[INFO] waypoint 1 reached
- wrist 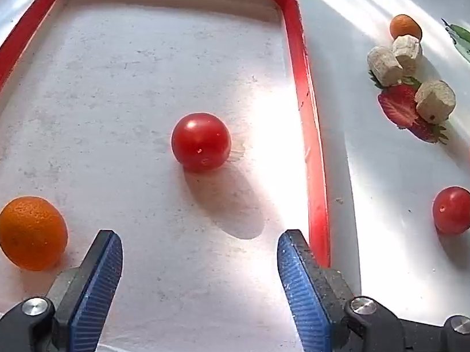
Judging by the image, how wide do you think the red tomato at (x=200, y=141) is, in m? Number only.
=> 0.032
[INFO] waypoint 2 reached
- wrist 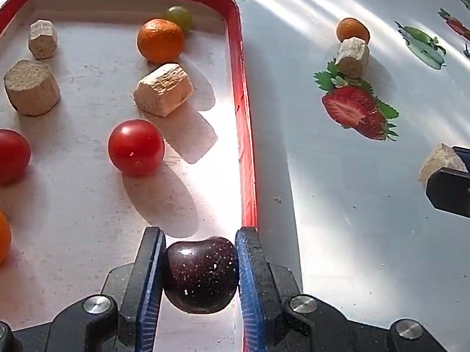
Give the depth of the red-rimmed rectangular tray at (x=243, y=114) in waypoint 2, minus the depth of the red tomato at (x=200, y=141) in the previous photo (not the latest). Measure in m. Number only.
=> 0.034
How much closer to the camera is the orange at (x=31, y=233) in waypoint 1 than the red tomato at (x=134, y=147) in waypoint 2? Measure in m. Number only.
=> 0.047
